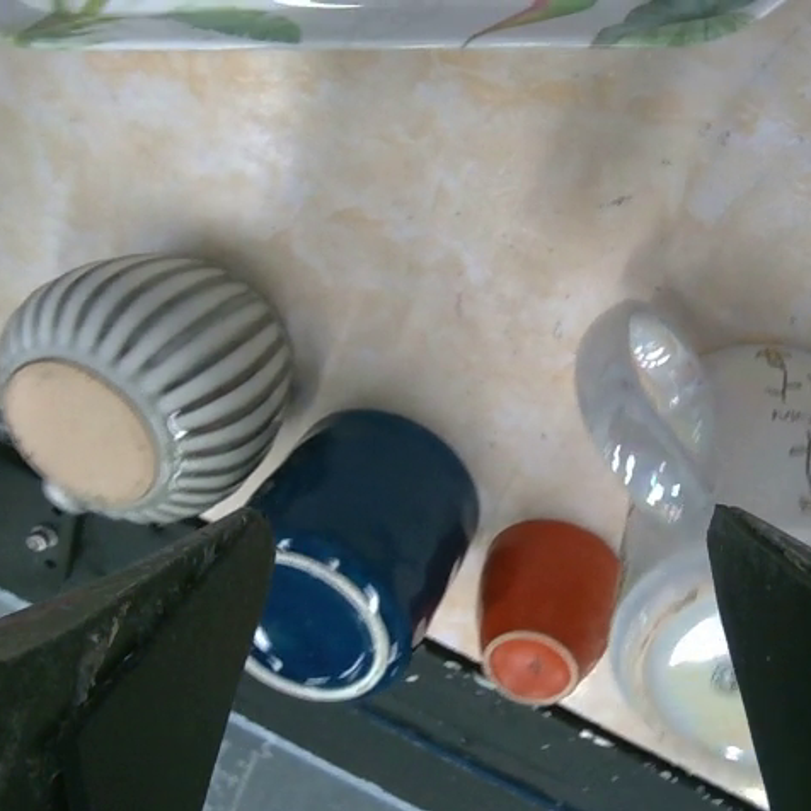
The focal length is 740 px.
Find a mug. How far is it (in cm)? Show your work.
Pixel: (365, 501)
Edge pixels: (278, 688), (409, 421)
Apparent size = √((409 − 278)² + (688 − 421)²) = 297 px
True size ≈ 11.5 cm
Depth = focal length × true size / apparent size = 740 × 11.5 / 297 = 28.7 cm
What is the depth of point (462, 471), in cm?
31.3
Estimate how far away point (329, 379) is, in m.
0.31
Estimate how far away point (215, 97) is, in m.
0.27
